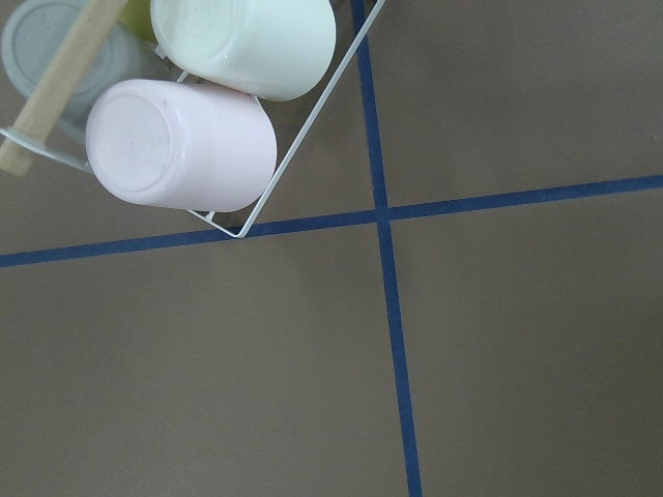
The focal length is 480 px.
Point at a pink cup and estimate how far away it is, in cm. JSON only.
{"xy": [169, 144], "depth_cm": 21.7}
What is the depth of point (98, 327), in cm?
38.7
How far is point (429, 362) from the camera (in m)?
0.367
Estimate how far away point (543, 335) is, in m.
0.361
